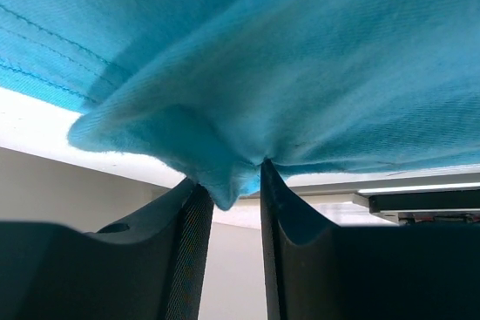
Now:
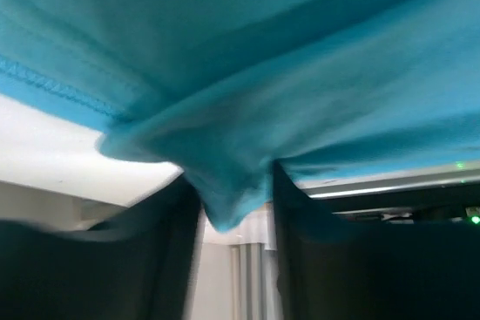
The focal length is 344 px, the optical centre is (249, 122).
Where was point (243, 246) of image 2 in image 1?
hidden
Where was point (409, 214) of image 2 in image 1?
out of view
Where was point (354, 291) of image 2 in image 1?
on the gripper
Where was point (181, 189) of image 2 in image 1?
on the gripper
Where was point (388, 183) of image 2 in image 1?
[474, 180]
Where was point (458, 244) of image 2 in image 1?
on the gripper
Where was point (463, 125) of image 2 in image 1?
out of view
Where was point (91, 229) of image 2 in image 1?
on the gripper
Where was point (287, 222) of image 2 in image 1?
on the gripper
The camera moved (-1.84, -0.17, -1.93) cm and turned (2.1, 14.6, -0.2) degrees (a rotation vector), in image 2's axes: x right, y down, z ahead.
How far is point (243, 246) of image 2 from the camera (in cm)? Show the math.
Same point in image 1: hidden, so can't triangulate
Estimated depth ≈ 51.0 cm
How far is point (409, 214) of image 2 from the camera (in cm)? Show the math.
Same point in image 1: out of view, so can't triangulate
Estimated depth ≈ 23.9 cm
